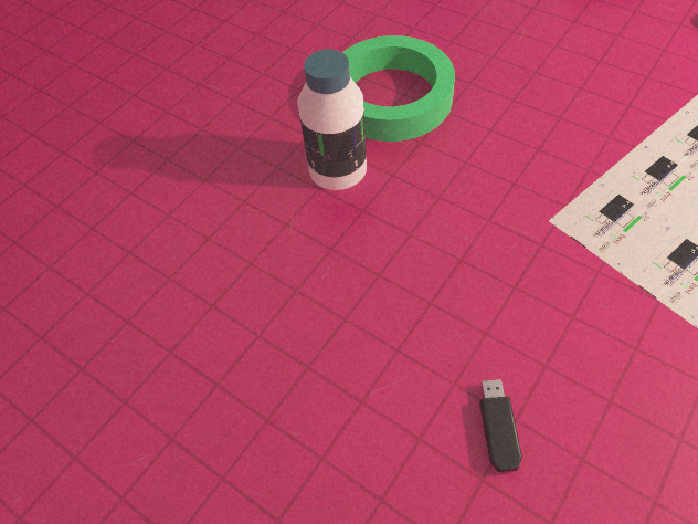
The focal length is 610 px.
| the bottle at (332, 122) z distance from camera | 41.5 cm |
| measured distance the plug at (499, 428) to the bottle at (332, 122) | 22.5 cm |
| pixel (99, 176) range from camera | 49.7 cm |
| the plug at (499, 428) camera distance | 35.3 cm |
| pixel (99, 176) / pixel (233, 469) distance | 27.4 cm |
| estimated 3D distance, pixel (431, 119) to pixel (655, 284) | 20.9 cm |
